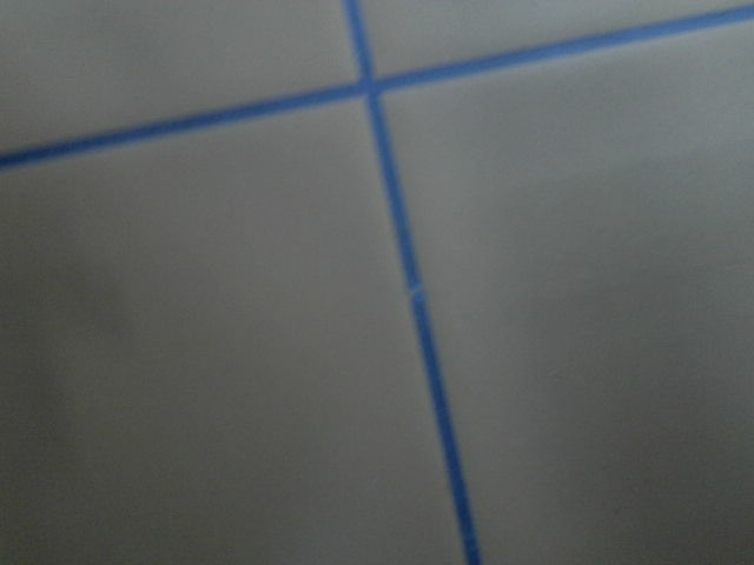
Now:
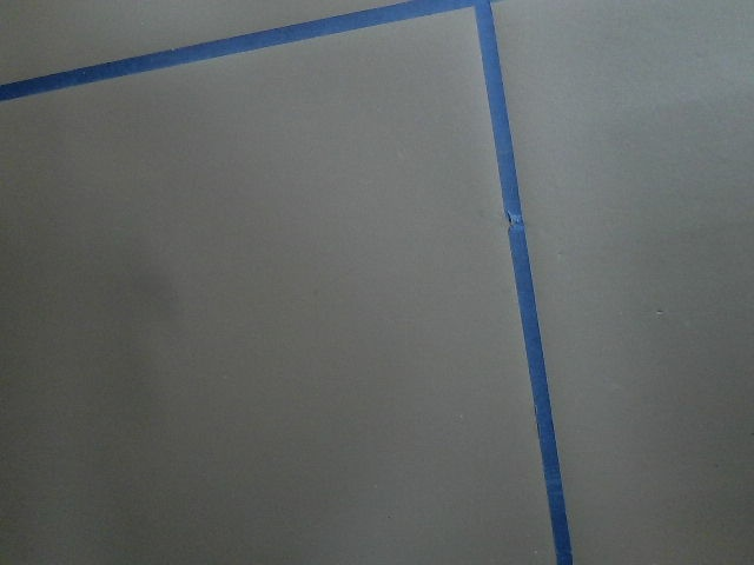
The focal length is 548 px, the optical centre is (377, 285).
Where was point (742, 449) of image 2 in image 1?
[637, 492]
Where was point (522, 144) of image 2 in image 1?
[417, 221]
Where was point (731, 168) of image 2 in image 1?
[606, 236]
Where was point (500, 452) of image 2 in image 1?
[415, 512]
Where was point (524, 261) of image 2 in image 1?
[427, 329]
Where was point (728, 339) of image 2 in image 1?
[616, 391]
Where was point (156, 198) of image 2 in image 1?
[65, 286]
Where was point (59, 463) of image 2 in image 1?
out of view
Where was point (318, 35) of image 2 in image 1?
[220, 126]
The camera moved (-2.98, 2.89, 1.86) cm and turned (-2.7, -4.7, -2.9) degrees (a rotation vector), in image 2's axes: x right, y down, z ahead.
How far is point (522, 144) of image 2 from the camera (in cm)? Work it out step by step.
In image 1: (417, 221)
Lens distortion: small
Without the rotation = (417, 221) rotated by (2.7, 4.7, 2.9) degrees = (467, 197)
Disparity in x = 467 − 522 = -55 px
Pixels from centre = 467 − 377 = 90 px
Depth = (focal length × move right − pixels from centre × move ahead) / disparity = (548 × (-2.98) − 90 × 1.86) / (-55) = (-1633.04 − 167.4) / (-55) = -1800.44 / (-55) = 32.7 cm
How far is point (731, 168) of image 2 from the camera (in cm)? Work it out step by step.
In image 1: (606, 236)
Lens distortion: small
Without the rotation = (606, 236) rotated by (2.7, 4.7, 2.9) degrees = (665, 221)
Disparity in x = 665 − 731 = -66 px
Pixels from centre = 665 − 377 = 288 px
Depth = (focal length × move right − pixels from centre × move ahead) / disparity = (548 × (-2.98) − 288 × 1.86) / (-66) = (-1633.04 − 535.68) / (-66) = -2168.72 / (-66) = 32.9 cm
